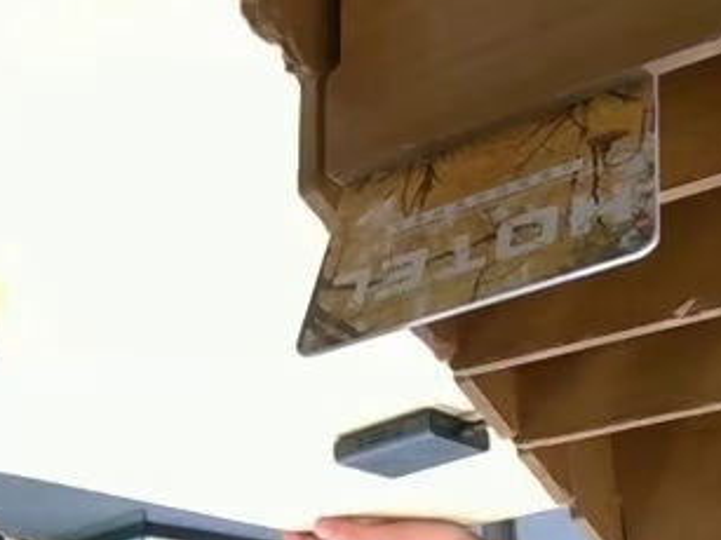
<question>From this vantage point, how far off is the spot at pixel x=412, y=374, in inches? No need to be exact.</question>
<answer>Roughly 19 inches.</answer>
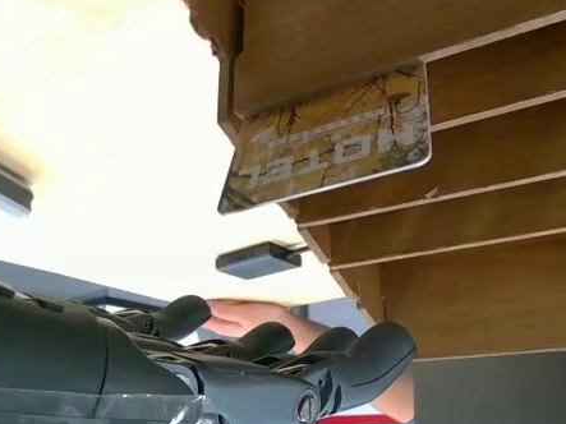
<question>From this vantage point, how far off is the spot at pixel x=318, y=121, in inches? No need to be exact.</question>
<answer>Roughly 6 inches.</answer>
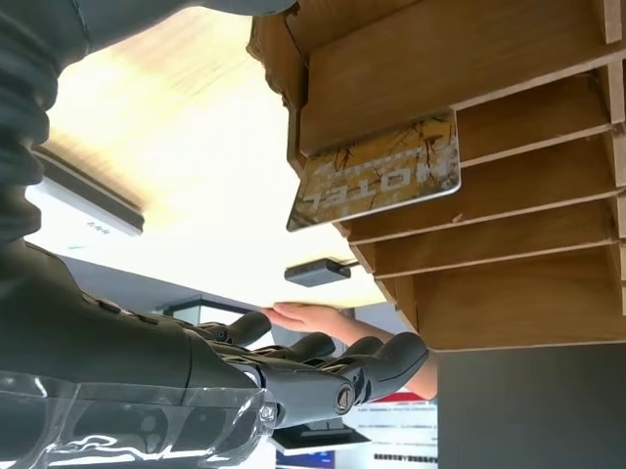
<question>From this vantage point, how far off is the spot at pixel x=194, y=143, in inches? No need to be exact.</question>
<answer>Roughly 11 inches.</answer>
